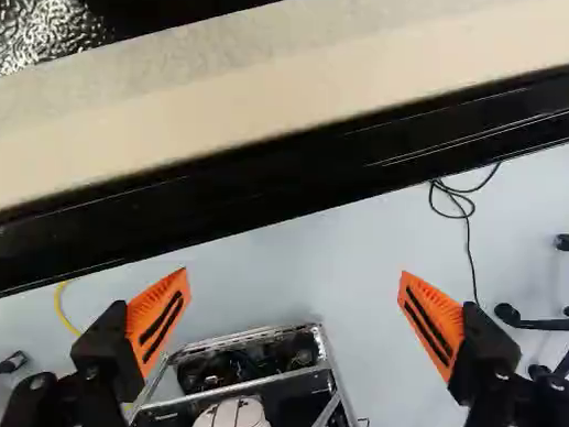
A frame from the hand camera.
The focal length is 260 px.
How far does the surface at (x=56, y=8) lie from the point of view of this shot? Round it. 12 cm
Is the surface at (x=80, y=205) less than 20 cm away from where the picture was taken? yes
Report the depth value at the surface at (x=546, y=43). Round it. 12 cm
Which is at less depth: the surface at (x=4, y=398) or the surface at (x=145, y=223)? the surface at (x=145, y=223)
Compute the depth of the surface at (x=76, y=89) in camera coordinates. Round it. 11 cm
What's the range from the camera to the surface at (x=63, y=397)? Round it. 10 cm
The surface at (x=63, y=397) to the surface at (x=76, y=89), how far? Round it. 13 cm
